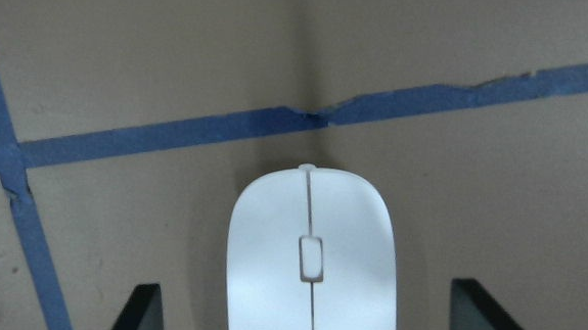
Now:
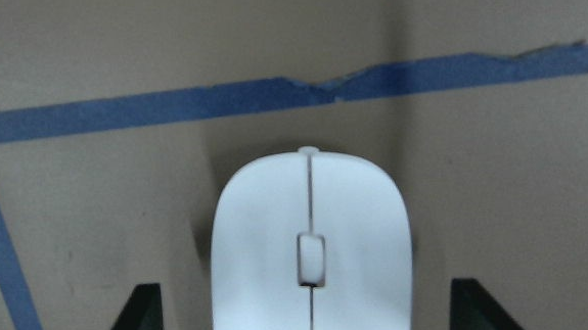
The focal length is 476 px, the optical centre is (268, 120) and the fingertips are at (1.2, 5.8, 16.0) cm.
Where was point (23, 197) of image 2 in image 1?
[61, 213]
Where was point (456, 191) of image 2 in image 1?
[431, 200]
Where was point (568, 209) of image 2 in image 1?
[526, 214]
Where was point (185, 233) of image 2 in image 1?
[203, 241]
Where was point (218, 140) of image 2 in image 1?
[231, 160]
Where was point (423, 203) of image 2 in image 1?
[404, 210]
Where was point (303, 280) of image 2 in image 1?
[304, 277]
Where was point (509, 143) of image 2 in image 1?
[474, 158]
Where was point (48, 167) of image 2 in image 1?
[85, 186]
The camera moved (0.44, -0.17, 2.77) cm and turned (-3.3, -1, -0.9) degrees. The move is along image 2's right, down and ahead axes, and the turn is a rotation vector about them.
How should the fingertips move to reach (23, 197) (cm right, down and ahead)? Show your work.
Same point in image 1: (61, 213)
Lens distortion: small
Without the rotation = (61, 213) rotated by (3.3, 1, 0.9) degrees = (71, 181)
Disparity in x = 71 − 23 = 48 px
Pixels from centre = 71 − 268 = -197 px
Depth = (focal length × move right − pixels from centre × move ahead) / disparity = (476 × 0.44 − (-197) × 2.77) / 48 = (209.44 − (-545.69)) / 48 = 755.13 / 48 = 15.7 cm
Right of the camera = (x − centre x) × depth / focal length = (23 − 268) × 15.7 / 476 = -8.1 cm
Down from the camera = (y − centre y) × depth / focal length = (197 − 120) × 15.7 / 476 = 2.5 cm
From the fingertips = (right, down, depth) − fingertips = (-8.1, 2.5, 15.7) − (1.2, 5.8, 16.0) = (-9.3, -3.3, -0.3) cm
Between the fingers? no
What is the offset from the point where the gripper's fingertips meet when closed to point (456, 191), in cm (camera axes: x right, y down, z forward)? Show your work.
Same point in image 1: (431, 200)
Lens distortion: small
Without the rotation = (431, 200) rotated by (3.3, 1, 0.9) degrees = (438, 175)
Disparity in x = 438 − 456 = -18 px
Pixels from centre = 438 − 268 = 170 px
Depth = (focal length × move right − pixels from centre × move ahead) / disparity = (476 × 0.44 − 170 × 2.77) / (-18) = (209.44 − 470.9) / (-18) = -261.46 / (-18) = 14.5 cm
Right of the camera = (x − centre x) × depth / focal length = (456 − 268) × 14.5 / 476 = 5.7 cm
Down from the camera = (y − centre y) × depth / focal length = (191 − 120) × 14.5 / 476 = 2.2 cm
From the fingertips = (right, down, depth) − fingertips = (5.7, 2.2, 14.5) − (1.2, 5.8, 16.0) = (4.5, -3.6, -1.5) cm
Between the fingers? no
